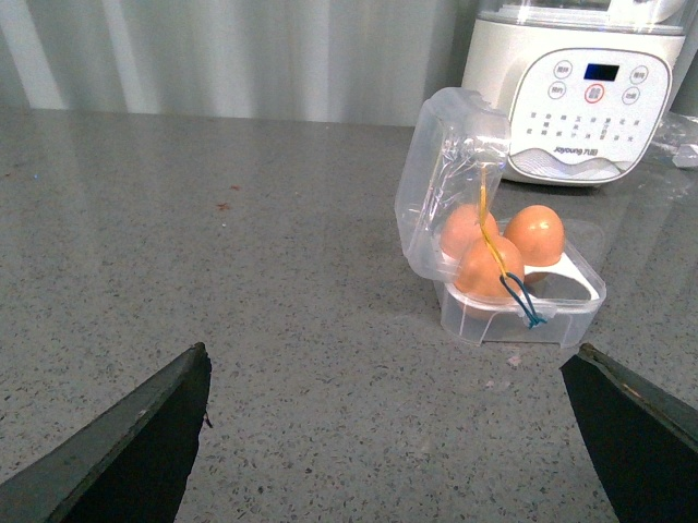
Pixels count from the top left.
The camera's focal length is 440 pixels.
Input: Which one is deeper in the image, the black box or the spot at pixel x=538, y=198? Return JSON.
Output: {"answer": null}
